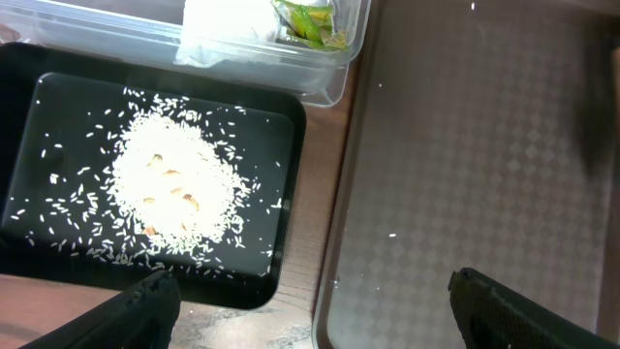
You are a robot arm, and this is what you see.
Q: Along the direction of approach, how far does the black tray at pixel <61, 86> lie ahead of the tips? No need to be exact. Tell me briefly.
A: That'd be 24 cm.
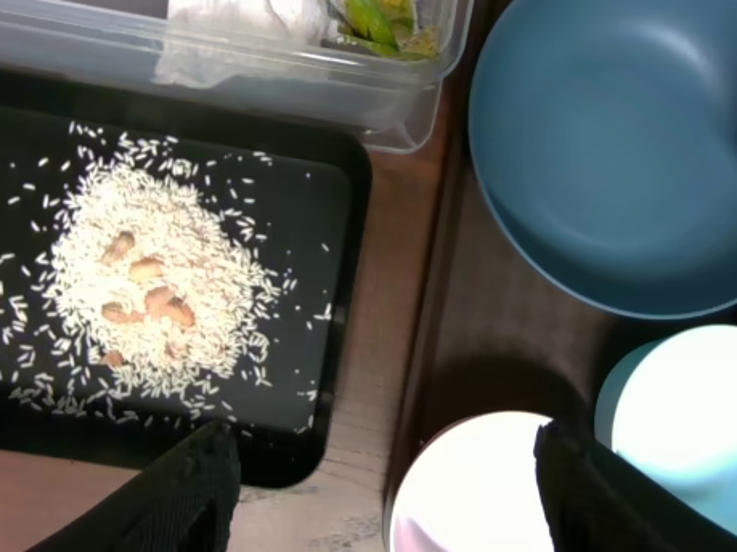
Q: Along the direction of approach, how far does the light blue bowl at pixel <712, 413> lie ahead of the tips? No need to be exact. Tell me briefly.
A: That'd be 16 cm.
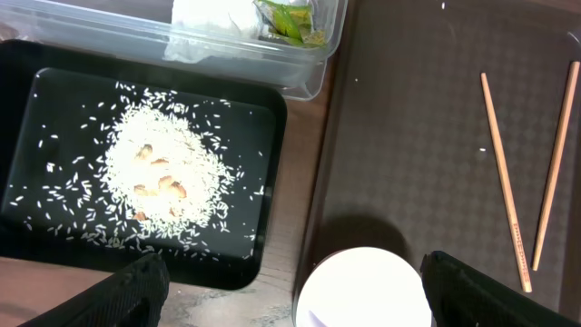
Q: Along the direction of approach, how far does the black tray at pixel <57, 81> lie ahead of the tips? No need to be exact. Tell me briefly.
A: That'd be 24 cm.
